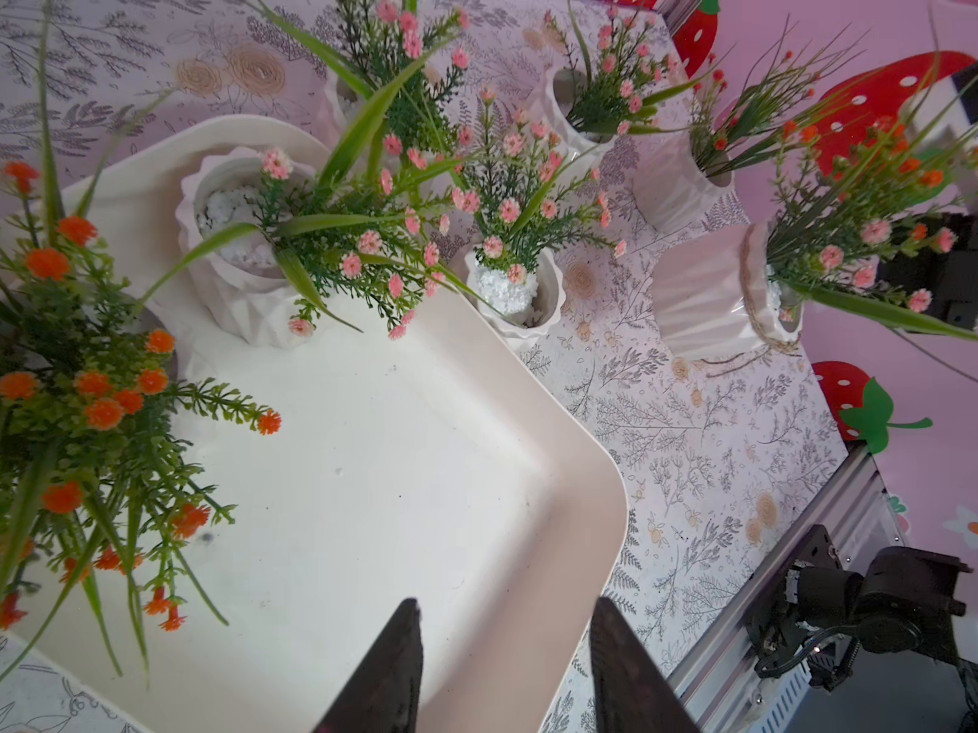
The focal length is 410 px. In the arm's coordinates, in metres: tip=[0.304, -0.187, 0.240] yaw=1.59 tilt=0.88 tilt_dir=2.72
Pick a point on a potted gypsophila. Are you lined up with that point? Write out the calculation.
Potted gypsophila: at (511, 189)
Spot straight below the gripper: (367, 548)
Error right in the picture: about 0.044 m
Error up in the picture: about 0.192 m
Picture right, in the arm's axes = (cos(yaw), sin(yaw)) = (cos(1.59), sin(1.59)) = (-0.019, 1.000)
Picture up, in the arm's axes = (-sin(yaw), cos(yaw)) = (-1.000, -0.019)
Move = error right * picture right + error up * picture up = 0.044 * (-0.019, 1.000) + 0.192 * (-1.000, -0.019) = (-0.193, 0.040) m
Goal = tip + move = (0.304, -0.187) + (-0.193, 0.040) = (0.111, -0.147) m
Distance to move = sqrt((-0.193)^2 + 0.040^2) = 0.197 m
Lined up (within 0.02 m)? 0.197 >= 0.02, so no
